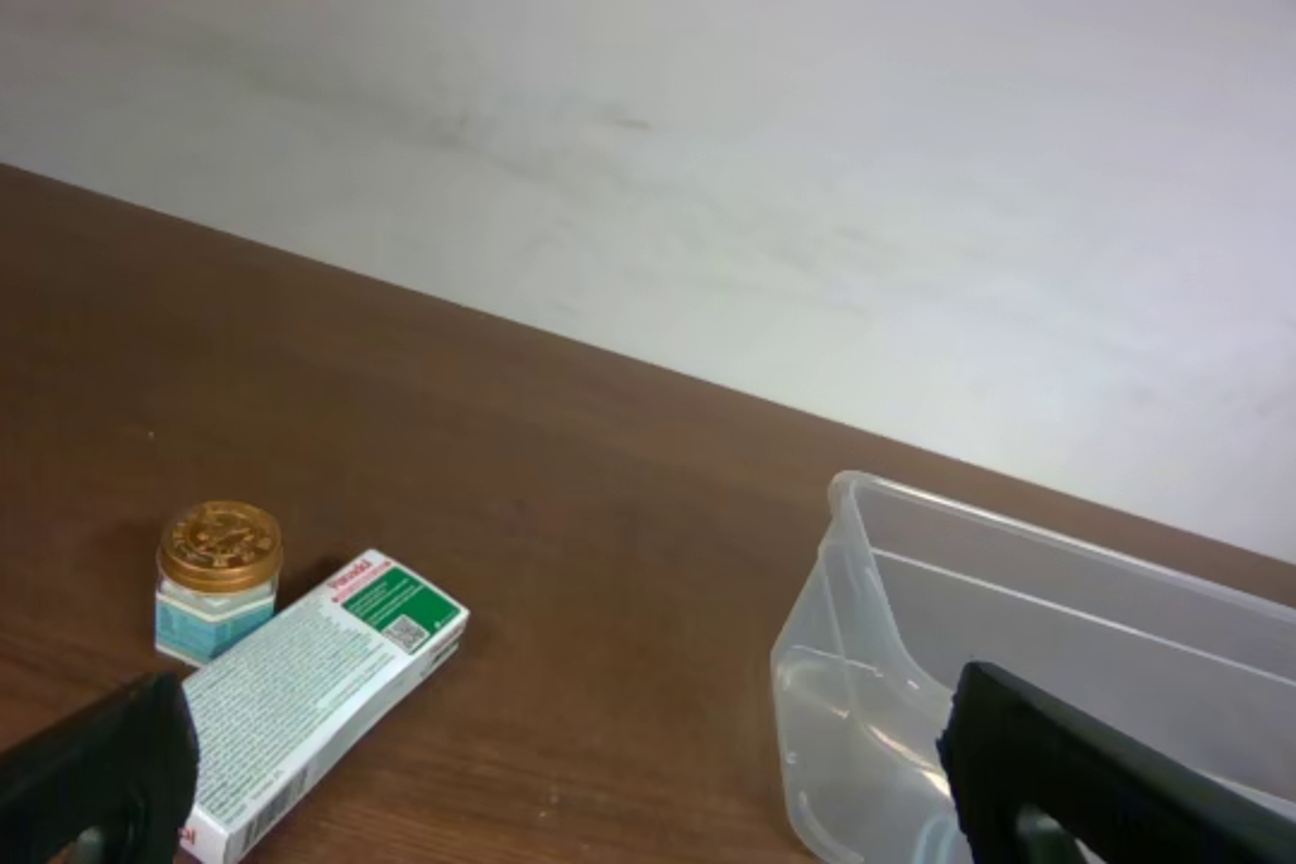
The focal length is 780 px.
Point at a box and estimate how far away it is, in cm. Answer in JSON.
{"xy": [301, 687], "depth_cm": 25.2}
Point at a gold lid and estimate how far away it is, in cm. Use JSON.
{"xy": [222, 541], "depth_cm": 26.6}
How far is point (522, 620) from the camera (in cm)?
34.9
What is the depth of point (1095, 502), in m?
0.659
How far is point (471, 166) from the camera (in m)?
0.588
